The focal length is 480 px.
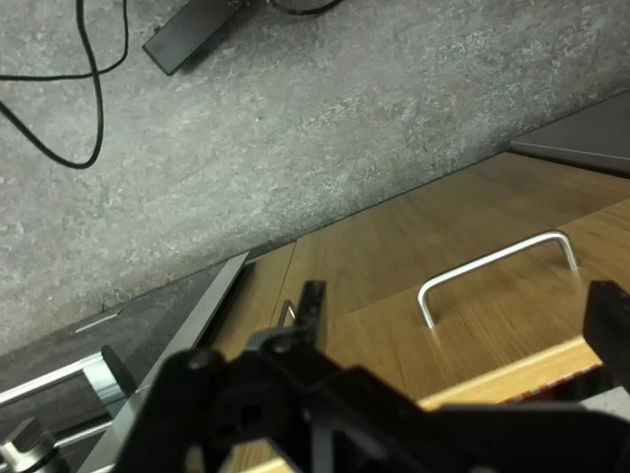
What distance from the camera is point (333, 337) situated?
368mm

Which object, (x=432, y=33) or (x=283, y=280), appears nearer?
(x=283, y=280)

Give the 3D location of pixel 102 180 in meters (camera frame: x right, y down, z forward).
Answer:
(-0.453, -0.119, 1.081)

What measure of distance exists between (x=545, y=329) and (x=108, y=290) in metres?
1.058

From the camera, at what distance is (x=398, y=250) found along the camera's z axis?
0.646 m

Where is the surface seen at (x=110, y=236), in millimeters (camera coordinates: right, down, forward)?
(-447, 1, 1107)

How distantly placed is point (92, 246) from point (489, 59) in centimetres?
95.5

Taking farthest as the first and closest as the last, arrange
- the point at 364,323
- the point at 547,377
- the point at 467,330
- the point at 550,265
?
1. the point at 364,323
2. the point at 550,265
3. the point at 467,330
4. the point at 547,377

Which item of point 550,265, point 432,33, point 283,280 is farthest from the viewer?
point 432,33

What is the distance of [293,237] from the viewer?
1101mm

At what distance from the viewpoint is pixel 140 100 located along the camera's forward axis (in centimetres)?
104.1

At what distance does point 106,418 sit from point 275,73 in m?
0.737

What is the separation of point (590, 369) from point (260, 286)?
571 millimetres

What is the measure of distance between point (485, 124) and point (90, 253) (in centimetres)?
91.8

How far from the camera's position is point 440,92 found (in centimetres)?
101.9

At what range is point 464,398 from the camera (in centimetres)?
24.6

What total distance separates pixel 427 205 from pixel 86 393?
55.7 centimetres

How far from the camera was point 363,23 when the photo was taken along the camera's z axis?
990 mm

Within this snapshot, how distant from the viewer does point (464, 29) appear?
985 mm

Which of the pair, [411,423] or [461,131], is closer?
[411,423]

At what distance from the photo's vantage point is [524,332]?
0.265 meters

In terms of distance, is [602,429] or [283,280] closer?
[602,429]

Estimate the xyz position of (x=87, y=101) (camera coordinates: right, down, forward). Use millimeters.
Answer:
(-467, -279, 1044)
